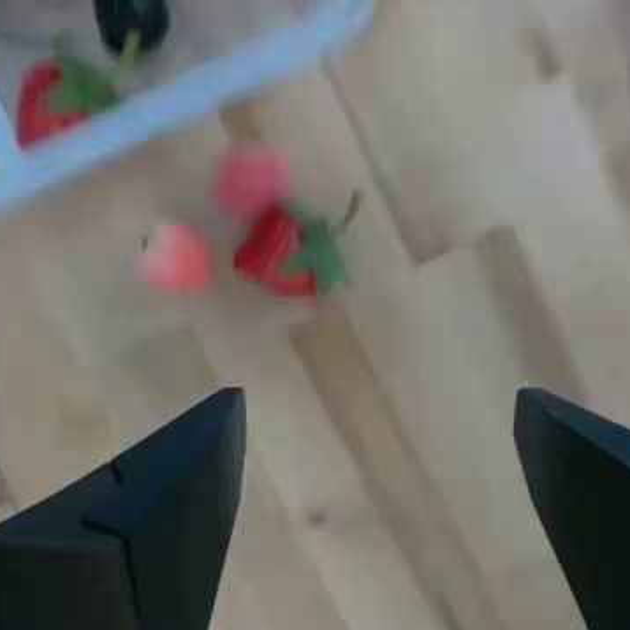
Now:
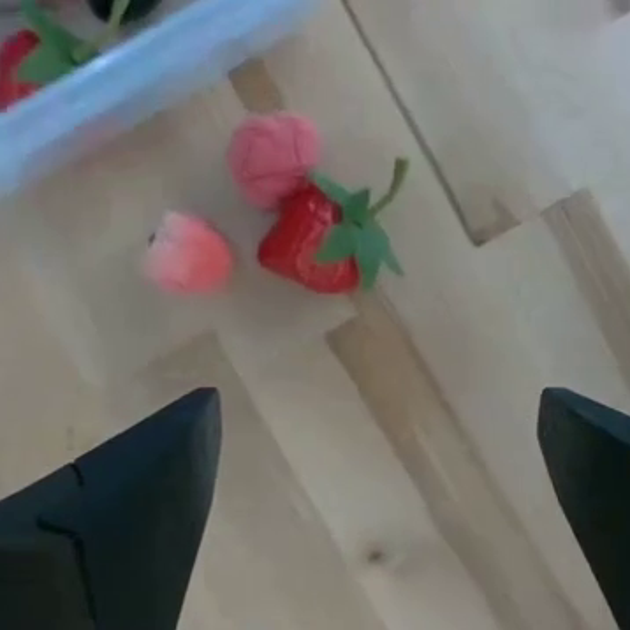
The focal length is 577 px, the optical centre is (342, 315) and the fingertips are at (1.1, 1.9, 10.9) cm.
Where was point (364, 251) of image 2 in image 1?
[322, 265]
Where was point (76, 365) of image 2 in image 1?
[70, 347]
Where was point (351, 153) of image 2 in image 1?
[316, 182]
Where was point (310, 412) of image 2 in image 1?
[269, 396]
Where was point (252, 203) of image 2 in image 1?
[230, 218]
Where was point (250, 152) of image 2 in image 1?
[232, 179]
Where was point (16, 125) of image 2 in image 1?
[43, 162]
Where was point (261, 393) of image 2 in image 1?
[228, 377]
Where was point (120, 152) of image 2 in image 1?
[122, 169]
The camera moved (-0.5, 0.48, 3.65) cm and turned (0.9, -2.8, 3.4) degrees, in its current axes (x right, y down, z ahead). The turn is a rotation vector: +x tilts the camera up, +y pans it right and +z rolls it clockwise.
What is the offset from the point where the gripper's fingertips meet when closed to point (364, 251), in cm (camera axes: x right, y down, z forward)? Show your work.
Same point in image 1: (322, 265)
Lens distortion: small
Without the rotation = (322, 265) rotated by (-0.9, 2.8, -3.4) degrees = (348, 275)
Disparity in y = 275 − 251 = 24 px
Pixels from centre = 275 − 315 = -40 px
Depth = (focal length × move down − pixels from centre × move ahead) ÷ disparity = (577 × 0.48 − (-40) × 3.65) ÷ 24 = (276.96 − (-146)) ÷ 24 = 422.96 ÷ 24 = 17.6 cm
Right of the camera = (x − centre x) × depth ÷ focal length = (364 − 342) × 17.6 ÷ 577 = 0.7 cm
Down from the camera = (y − centre y) × depth ÷ focal length = (251 − 315) × 17.6 ÷ 577 = -2.0 cm
Offset = (right, down, depth) − fingertips = (0.7, -2.0, 17.6) − (1.1, 1.9, 10.9) = (-0.4, -3.9, 6.7) cm
If I closed now, would that point be between the fingertips? no
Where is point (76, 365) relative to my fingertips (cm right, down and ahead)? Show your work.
Same point in image 1: (70, 347)
Lens distortion: small
Without the rotation = (70, 347) rotated by (-0.9, 2.8, -3.4) degrees = (106, 370)
Disparity in x = 106 − 76 = 30 px
Pixels from centre = 106 − 342 = -236 px
Depth = (focal length × move right − pixels from centre × move ahead) ÷ disparity = (577 × (-0.5) − (-236) × 3.65) ÷ 30 = (-288.5 − (-861.4)) ÷ 30 = 572.9 ÷ 30 = 19.1 cm
Right of the camera = (x − centre x) × depth ÷ focal length = (76 − 342) × 19.1 ÷ 577 = -8.8 cm
Down from the camera = (y − centre y) × depth ÷ focal length = (365 − 315) × 19.1 ÷ 577 = 1.7 cm
Offset = (right, down, depth) − fingertips = (-8.8, 1.7, 19.1) − (1.1, 1.9, 10.9) = (-9.9, -0.2, 8.2) cm
If I closed now, would that point be between the fingertips? no
